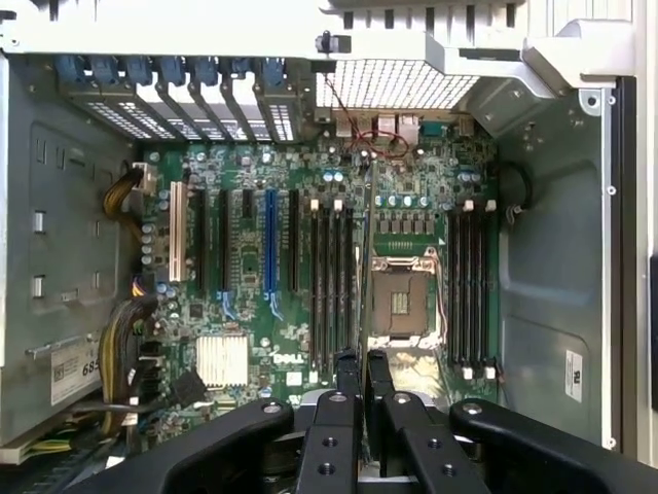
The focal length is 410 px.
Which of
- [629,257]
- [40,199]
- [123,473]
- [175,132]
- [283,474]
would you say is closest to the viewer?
[123,473]

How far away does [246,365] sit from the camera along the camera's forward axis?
357 millimetres

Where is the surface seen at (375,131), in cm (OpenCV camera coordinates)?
(4.0, -10.3, 34.5)

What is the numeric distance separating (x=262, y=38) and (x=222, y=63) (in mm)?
40

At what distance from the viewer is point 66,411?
271 mm

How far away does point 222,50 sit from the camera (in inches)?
8.41

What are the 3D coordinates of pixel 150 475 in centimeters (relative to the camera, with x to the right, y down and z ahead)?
(-3.3, 4.2, 7.4)

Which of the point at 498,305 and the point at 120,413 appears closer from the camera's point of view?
the point at 120,413

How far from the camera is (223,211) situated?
0.357 meters

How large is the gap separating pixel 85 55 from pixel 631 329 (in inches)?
13.03

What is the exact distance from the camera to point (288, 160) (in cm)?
36.6

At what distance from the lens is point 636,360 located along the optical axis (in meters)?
0.216

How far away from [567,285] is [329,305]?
7.33 inches

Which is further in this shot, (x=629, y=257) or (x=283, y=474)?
(x=629, y=257)

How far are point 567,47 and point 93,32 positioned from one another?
25.9 cm

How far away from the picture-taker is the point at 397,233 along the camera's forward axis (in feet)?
1.202

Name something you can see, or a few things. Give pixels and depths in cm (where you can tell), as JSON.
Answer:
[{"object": "motherboard", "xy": [247, 309], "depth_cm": 36.3}, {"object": "processor socket", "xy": [396, 303], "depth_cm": 36.5}, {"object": "ram", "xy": [367, 256]}]

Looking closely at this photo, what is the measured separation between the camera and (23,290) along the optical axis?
0.744ft
